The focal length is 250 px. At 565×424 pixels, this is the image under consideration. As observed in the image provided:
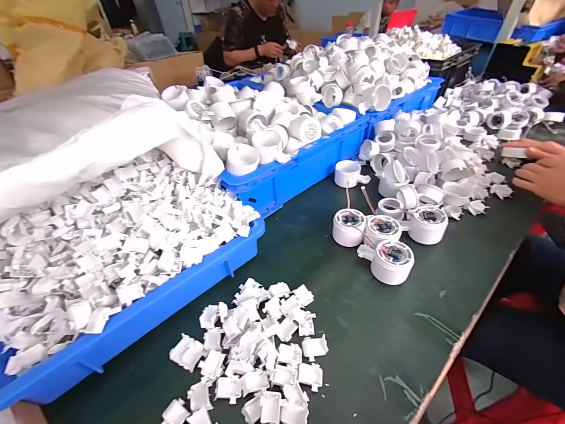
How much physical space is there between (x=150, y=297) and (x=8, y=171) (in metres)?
0.204

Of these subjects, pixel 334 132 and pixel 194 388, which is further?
pixel 334 132

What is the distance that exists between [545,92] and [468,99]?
10.40 inches

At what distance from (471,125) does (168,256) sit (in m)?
0.908

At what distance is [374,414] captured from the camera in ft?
0.951

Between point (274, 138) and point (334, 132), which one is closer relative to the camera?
point (274, 138)

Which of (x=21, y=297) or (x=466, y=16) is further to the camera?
(x=466, y=16)

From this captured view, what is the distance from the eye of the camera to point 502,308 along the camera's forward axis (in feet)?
1.929

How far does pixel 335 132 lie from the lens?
1.907 ft

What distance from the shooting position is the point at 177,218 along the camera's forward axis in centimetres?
39.3

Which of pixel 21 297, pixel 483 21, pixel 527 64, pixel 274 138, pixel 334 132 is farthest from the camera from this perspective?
pixel 483 21

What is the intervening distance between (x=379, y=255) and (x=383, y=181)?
233mm

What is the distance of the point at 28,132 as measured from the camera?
0.391 metres

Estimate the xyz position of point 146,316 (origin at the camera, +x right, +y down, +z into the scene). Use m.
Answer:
(-0.188, 0.144, 0.345)

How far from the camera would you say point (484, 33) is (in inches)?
58.95

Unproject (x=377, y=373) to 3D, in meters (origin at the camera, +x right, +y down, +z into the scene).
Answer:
(0.121, 0.206, 0.319)

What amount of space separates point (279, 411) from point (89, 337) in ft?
0.771

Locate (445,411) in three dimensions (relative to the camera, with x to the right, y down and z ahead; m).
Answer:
(0.517, 0.632, 0.796)

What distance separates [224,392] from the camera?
1.004ft

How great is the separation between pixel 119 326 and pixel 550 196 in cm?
77.8

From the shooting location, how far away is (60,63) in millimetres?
988

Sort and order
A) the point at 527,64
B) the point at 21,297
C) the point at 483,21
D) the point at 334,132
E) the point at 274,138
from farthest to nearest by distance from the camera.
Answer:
the point at 483,21, the point at 527,64, the point at 334,132, the point at 274,138, the point at 21,297

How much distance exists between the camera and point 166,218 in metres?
0.393
